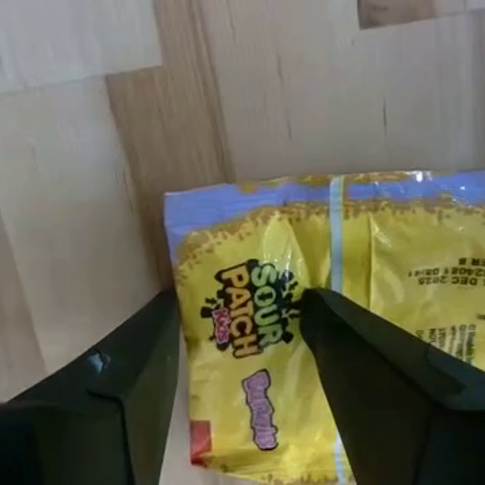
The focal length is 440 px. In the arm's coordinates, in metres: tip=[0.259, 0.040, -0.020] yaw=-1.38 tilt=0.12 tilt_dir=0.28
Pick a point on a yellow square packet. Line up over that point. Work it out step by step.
Yellow square packet: pixel (379, 271)
Going straight down, the gripper lands at: (257, 315)
Error right in the image ≈ 0.028 m
Error up in the image ≈ 0.013 m
Image right, in the arm's axes = (cos(yaw), sin(yaw)) = (cos(-1.38), sin(-1.38)) = (0.190, -0.982)
Image up, in the arm's axes = (-sin(yaw), cos(yaw)) = (0.982, 0.190)
Move = error right × image right + error up × image up = 0.028 × (0.190, -0.982) + 0.013 × (0.982, 0.190) = (0.018, -0.025) m
Goal = tip + move = (0.259, 0.040) + (0.018, -0.025) = (0.277, 0.015) m
Distance to move = √(0.018² + (-0.025)²) = 0.031 m
Lined up before moving (within 0.02 m)? 0.031 ≥ 0.02, so no
